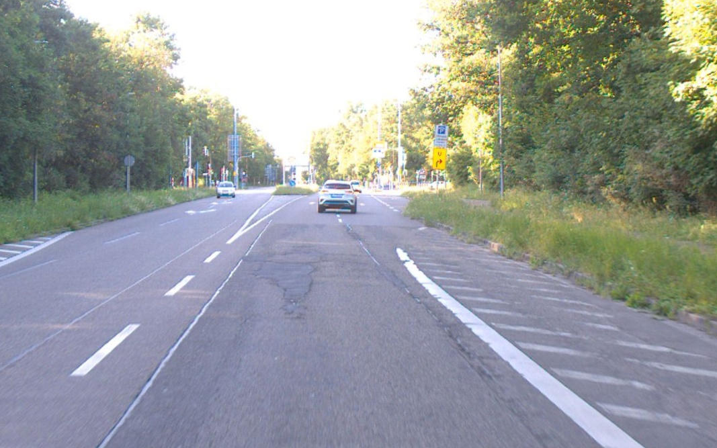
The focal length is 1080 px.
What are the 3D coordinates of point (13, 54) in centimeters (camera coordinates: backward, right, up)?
(-4646, -1487, 699)

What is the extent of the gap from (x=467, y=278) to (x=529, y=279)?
1074mm

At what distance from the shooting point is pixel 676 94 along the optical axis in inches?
1003

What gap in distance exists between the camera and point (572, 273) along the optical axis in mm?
18861

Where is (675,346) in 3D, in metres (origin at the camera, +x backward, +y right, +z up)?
(-11.05, 3.20, -1.18)

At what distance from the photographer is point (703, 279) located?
13.5 meters

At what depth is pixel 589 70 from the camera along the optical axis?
118 feet

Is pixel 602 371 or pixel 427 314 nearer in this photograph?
pixel 602 371

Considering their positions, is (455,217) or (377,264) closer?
(377,264)

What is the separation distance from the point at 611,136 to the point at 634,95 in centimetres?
304

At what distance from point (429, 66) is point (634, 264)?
5600cm

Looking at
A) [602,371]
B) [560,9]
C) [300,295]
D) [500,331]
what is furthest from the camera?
[560,9]

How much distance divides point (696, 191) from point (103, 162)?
56.2 meters

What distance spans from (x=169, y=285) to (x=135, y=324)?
453cm

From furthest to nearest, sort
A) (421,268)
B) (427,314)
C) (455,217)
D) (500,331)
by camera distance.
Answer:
(455,217), (421,268), (427,314), (500,331)

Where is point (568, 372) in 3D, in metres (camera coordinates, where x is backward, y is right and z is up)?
(-9.24, 1.77, -1.19)

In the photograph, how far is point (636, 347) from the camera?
10838 millimetres

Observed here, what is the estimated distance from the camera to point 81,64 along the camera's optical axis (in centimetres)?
7833

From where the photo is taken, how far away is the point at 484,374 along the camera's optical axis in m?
9.21

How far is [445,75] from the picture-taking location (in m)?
65.4

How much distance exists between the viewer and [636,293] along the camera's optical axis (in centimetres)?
1508

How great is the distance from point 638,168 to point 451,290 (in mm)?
16932

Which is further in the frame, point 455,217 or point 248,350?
point 455,217
